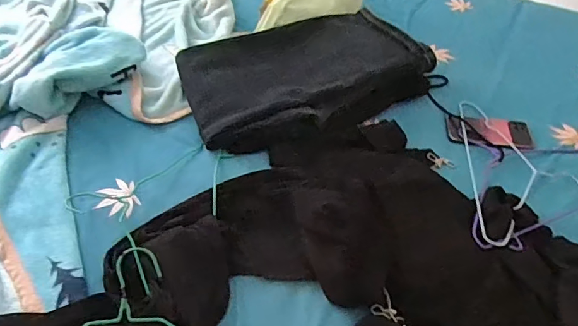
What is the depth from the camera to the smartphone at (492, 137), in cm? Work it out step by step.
Edges: (445, 128), (532, 136)
True size parallel to the image plane ≈ 16.6 cm
Apparent size = √((532 - 445)² + (136 - 128)²) = 87 px
Focal length ≈ 460 px
Depth = focal length · true size / apparent size = 460 · 16.6 / 87 = 87.8 cm
